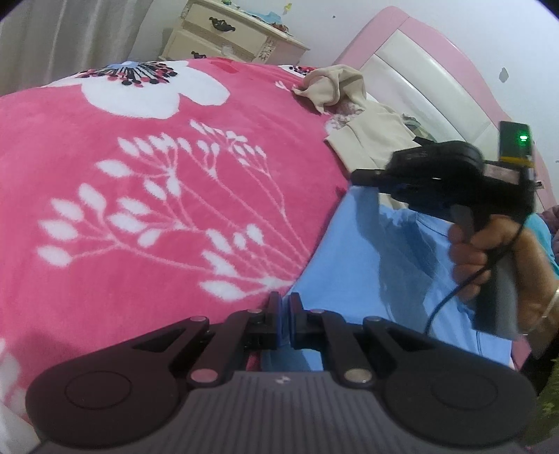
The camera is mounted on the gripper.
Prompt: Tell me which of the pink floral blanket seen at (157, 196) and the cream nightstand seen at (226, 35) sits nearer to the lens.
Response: The pink floral blanket

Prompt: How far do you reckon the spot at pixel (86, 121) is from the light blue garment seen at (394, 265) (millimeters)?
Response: About 278 mm

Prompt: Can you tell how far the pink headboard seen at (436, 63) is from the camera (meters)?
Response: About 0.800 m

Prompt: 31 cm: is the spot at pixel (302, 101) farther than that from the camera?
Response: Yes

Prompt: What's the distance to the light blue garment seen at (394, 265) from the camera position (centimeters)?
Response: About 21.7 cm

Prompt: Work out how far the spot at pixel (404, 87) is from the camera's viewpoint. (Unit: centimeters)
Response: About 90.2 cm

